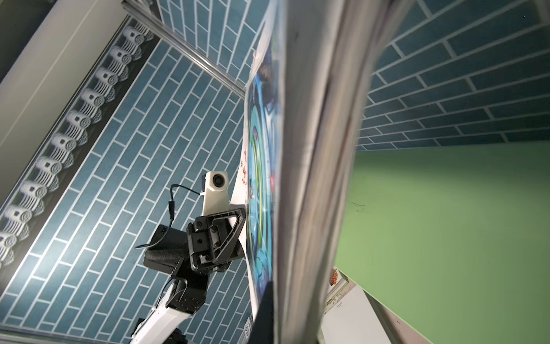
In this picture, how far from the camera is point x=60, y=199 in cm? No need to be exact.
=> 62 centimetres.
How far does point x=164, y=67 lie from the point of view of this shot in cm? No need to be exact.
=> It's 71 centimetres away.
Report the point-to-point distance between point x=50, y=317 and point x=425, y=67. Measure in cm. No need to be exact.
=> About 122 centimetres.
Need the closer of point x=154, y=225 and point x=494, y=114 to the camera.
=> Point x=494, y=114 is nearer.
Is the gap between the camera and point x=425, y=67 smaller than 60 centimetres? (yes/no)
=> yes
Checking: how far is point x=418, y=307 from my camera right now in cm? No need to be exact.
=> Approximately 19 centimetres.
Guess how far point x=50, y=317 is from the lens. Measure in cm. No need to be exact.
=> About 63 centimetres.
